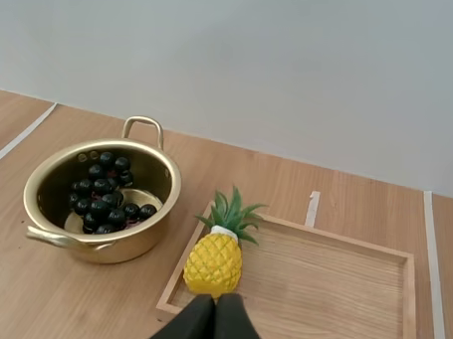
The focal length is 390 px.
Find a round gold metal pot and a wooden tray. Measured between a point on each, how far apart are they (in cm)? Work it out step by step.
Round gold metal pot: at (155, 172), depth ≈ 48.3 cm
Wooden tray: at (331, 298), depth ≈ 42.8 cm
Offset in the image plane ≈ 25.5 cm
Depth offset = 48.3 - 42.8 = 5.5 cm
Distance = sqrt(offset in the image plane^2 + depth offset^2) = sqrt(25.5^2 + 5.5^2) = 26.1 cm
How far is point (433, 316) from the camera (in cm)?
43.3
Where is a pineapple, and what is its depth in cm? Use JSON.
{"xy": [213, 265], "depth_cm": 37.7}
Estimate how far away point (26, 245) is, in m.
0.447
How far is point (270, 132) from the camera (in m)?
0.577
